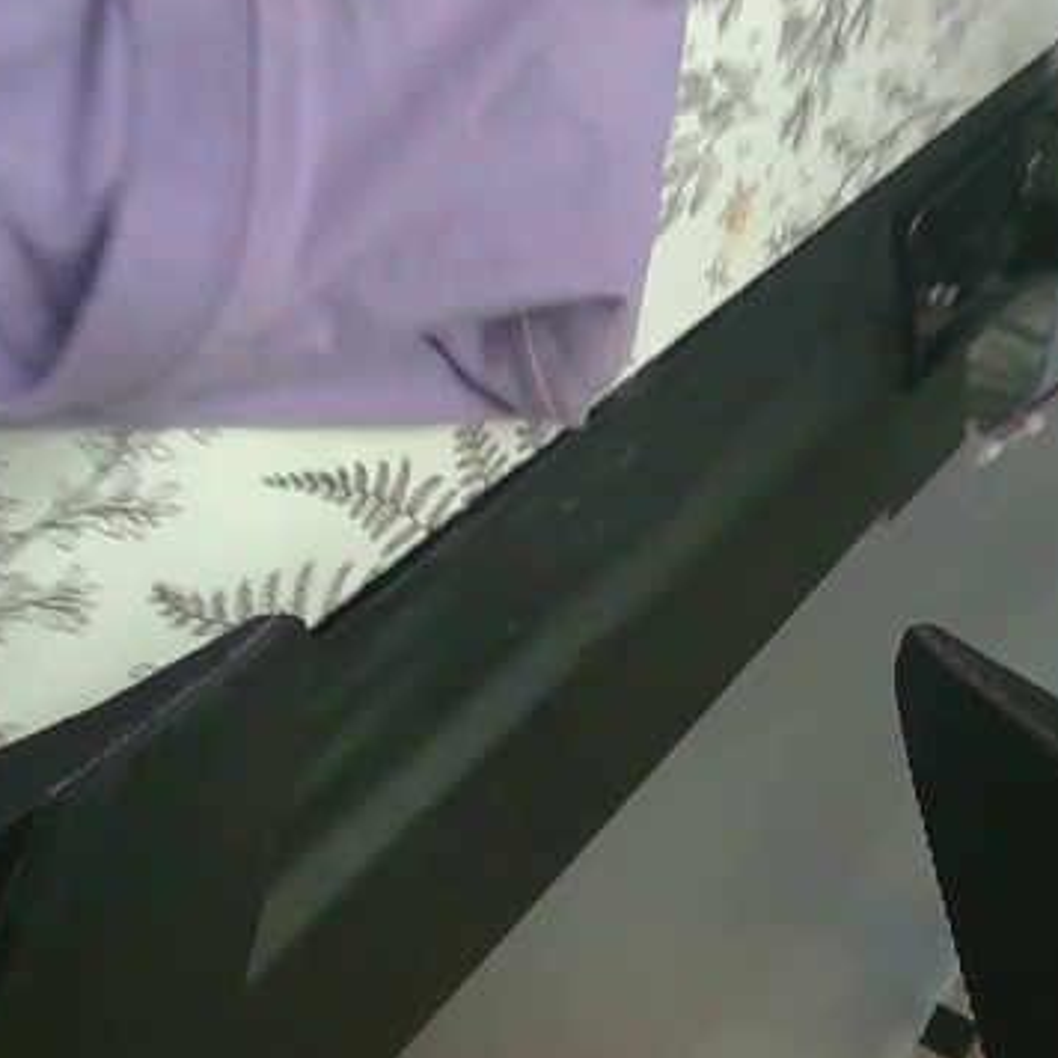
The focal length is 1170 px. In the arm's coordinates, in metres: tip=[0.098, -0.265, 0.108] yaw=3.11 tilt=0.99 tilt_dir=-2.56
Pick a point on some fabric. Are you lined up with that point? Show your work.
Fabric: pixel (182, 102)
Where the gripper would land if lowered vertically: (179, 485)
Error right in the image: about 0.007 m
Error up in the image: about 0.063 m
Image right, in the arm's axes = (cos(yaw), sin(yaw)) = (cos(3.11), sin(3.11)) = (-1.000, 0.032)
Image up, in the arm's axes = (-sin(yaw), cos(yaw)) = (-0.032, -1.000)
Move = error right * image right + error up * image up = 0.007 * (-1.000, 0.032) + 0.063 * (-0.032, -1.000) = (-0.009, -0.063) m
New position = tip + move = (0.098, -0.265) + (-0.009, -0.063) = (0.089, -0.328) m
Distance to move = sqrt((-0.009)^2 + (-0.063)^2) = 0.064 m
Lined up (within 0.02 m)? 0.064 >= 0.02, so no
